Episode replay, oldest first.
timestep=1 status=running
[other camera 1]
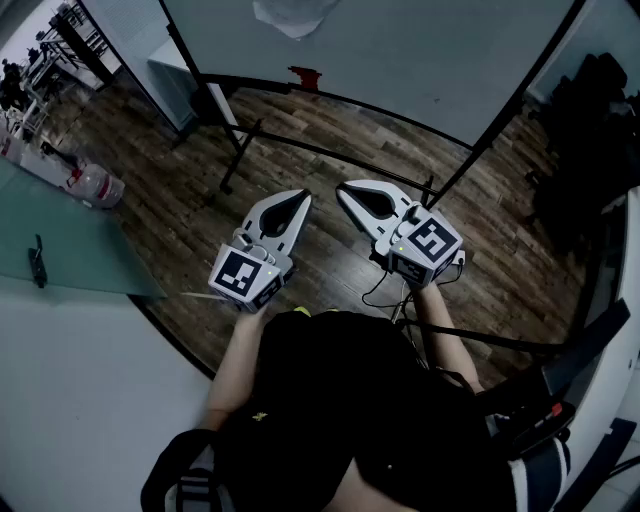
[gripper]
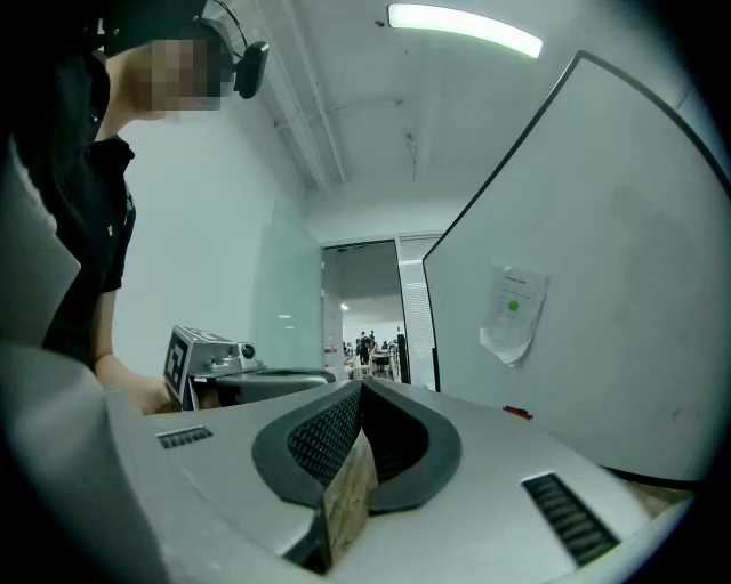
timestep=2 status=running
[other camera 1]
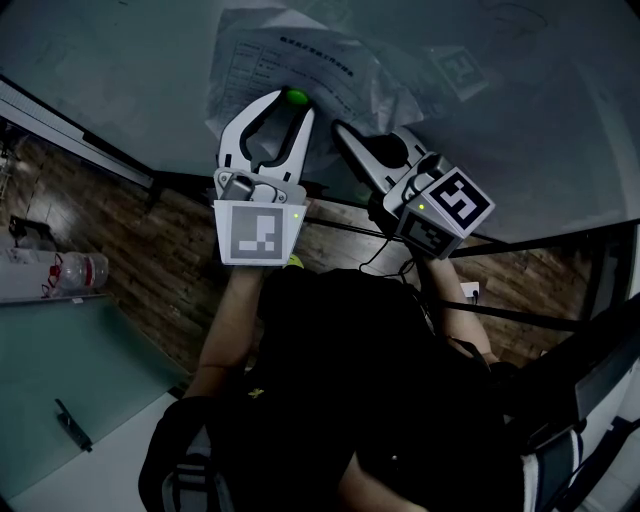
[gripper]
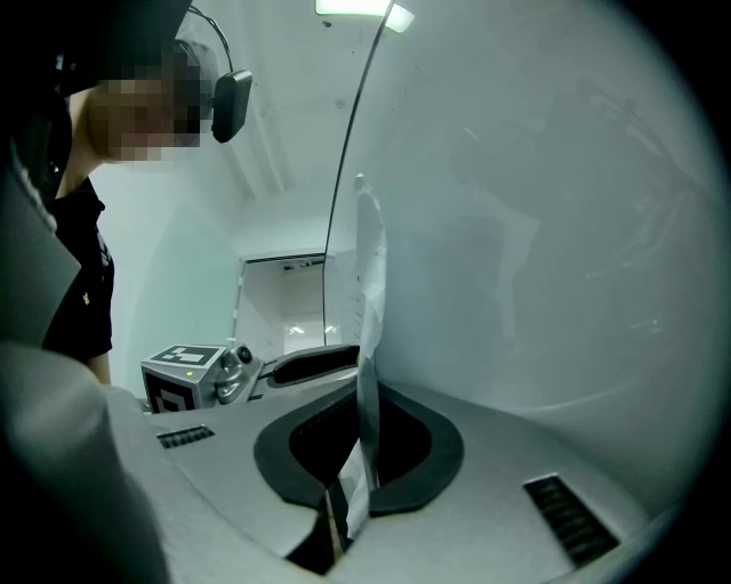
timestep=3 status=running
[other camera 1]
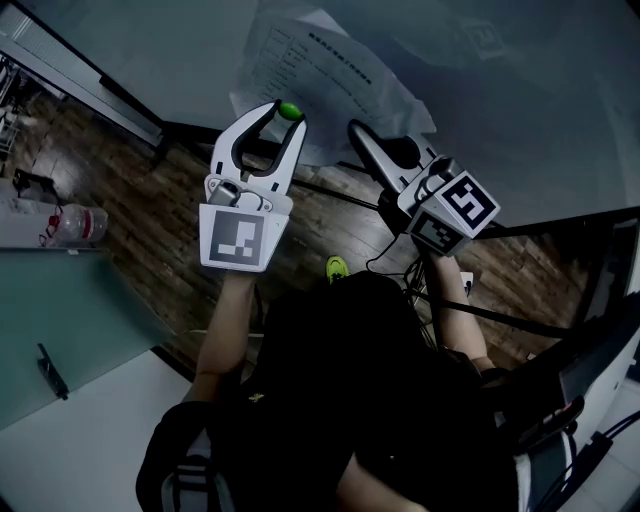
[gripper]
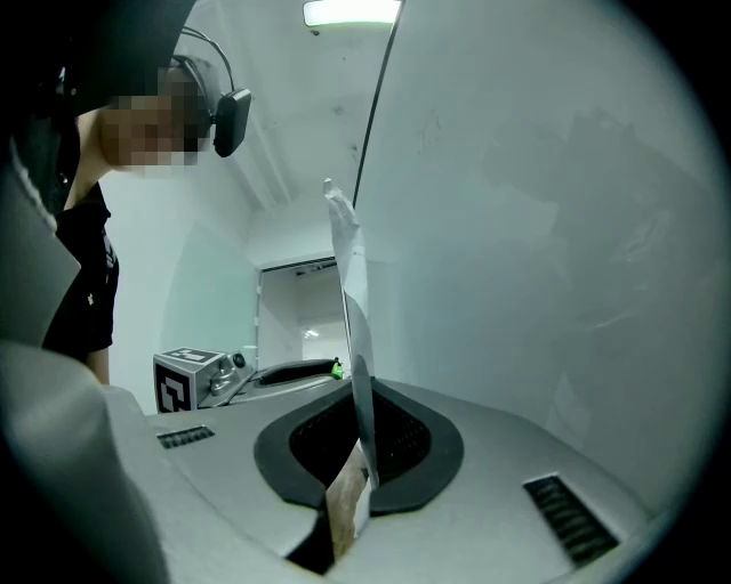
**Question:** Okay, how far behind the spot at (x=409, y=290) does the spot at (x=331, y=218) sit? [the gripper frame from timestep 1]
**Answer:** Something like 0.34 m.

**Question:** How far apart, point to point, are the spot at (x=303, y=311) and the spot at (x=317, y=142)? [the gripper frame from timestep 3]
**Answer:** Around 2.93 m, point to point.

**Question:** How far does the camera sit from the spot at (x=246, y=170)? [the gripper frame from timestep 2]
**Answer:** About 1.53 m from the camera.

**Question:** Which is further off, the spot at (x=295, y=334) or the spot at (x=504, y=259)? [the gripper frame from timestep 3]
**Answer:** The spot at (x=295, y=334) is more distant.

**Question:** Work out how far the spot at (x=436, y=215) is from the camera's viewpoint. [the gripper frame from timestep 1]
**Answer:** Estimated at 1.95 m.

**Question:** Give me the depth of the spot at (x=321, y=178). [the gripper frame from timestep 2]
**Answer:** 2.09 m, roughly.

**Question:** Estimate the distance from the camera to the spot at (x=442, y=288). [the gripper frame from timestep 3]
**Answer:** Around 0.15 m.

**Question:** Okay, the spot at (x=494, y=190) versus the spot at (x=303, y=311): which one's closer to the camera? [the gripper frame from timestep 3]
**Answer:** The spot at (x=494, y=190), I think.

